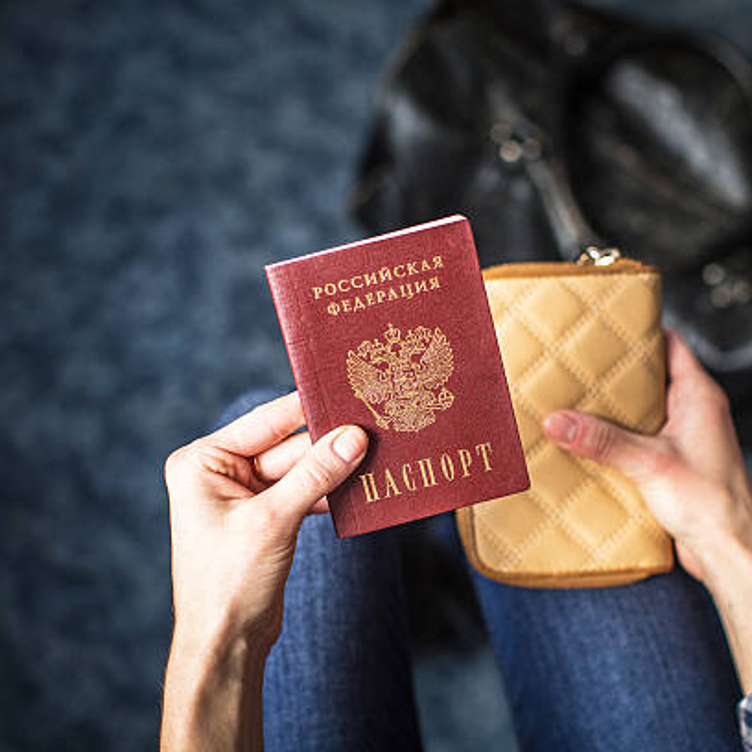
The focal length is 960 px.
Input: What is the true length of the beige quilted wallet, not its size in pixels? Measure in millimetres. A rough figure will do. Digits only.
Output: 169
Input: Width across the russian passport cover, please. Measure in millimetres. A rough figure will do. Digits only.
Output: 90
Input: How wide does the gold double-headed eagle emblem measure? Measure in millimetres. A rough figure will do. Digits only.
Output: 46
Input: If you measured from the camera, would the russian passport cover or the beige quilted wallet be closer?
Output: russian passport cover
